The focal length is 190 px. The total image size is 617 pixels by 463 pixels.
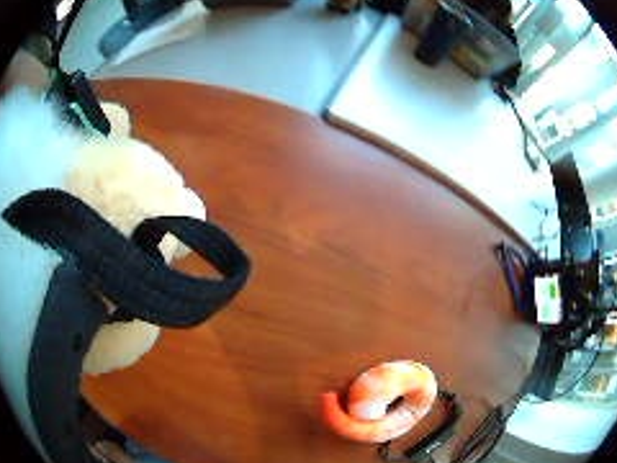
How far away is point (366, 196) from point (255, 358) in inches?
9.46

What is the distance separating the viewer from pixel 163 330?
0.183 meters

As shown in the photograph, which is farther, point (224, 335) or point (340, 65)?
point (340, 65)

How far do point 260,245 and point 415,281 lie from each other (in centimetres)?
20.0

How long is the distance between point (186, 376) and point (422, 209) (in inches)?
15.17

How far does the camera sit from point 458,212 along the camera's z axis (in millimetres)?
261

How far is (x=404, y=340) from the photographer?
0.209 meters

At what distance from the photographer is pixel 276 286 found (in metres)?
0.211

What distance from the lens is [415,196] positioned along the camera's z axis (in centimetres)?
25.7

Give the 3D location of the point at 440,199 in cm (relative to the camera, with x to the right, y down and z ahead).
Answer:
(20.5, -5.2, 26.2)

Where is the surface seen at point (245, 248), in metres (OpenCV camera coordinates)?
(-0.073, 0.019, 0.217)

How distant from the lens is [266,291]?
0.684 feet

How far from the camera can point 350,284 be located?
21.9cm

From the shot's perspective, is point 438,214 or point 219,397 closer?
point 219,397

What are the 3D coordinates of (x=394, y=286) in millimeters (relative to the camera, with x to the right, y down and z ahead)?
(107, 69, 224)

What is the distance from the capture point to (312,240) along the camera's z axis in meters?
0.227

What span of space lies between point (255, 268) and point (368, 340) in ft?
0.521

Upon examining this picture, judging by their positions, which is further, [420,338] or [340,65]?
[340,65]

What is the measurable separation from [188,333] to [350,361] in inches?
7.62

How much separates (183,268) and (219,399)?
0.167 metres

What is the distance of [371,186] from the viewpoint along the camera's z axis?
0.252 metres
